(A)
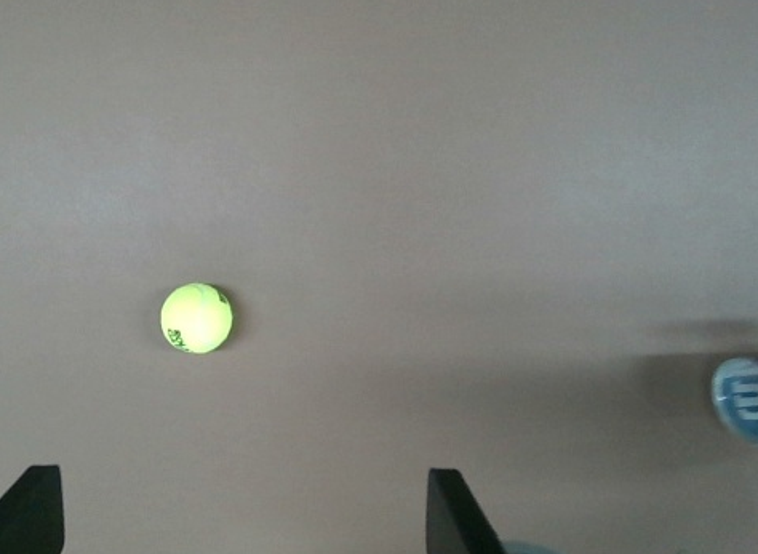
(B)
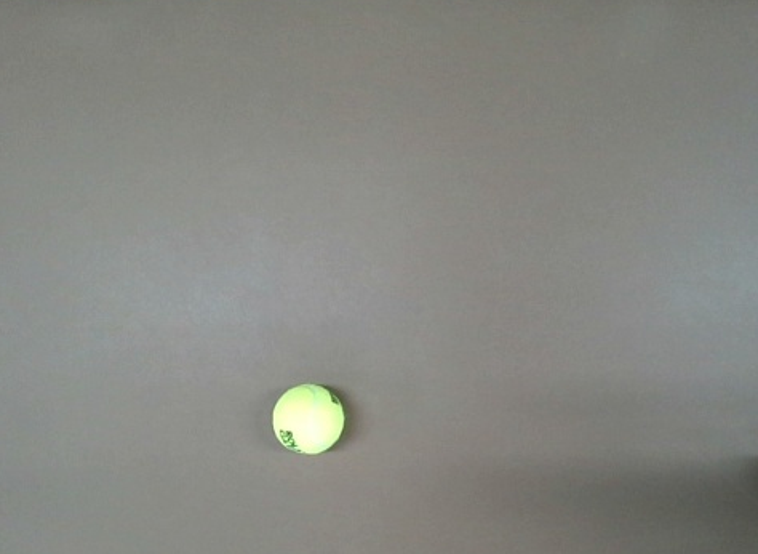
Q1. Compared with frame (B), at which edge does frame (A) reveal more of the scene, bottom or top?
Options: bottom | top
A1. bottom

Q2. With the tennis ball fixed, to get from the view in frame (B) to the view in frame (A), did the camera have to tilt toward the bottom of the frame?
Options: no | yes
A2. yes

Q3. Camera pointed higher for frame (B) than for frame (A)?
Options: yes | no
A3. yes

